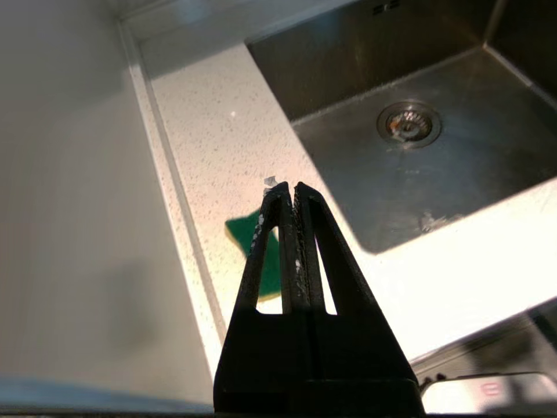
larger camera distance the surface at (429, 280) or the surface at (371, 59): The surface at (371, 59).
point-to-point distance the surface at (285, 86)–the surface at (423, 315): 49 centimeters.
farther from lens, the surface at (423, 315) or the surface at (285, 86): The surface at (285, 86).
